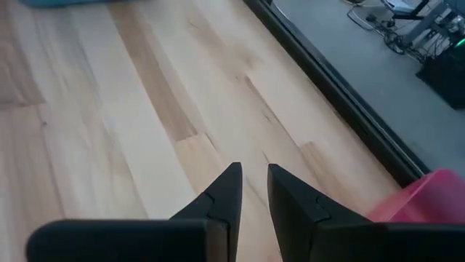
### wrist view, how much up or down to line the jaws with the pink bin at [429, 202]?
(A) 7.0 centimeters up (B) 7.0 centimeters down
(B)

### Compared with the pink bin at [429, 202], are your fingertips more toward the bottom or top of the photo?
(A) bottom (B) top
(B)

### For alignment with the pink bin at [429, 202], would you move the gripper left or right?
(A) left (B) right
(B)

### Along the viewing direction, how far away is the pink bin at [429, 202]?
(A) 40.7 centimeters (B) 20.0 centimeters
(B)

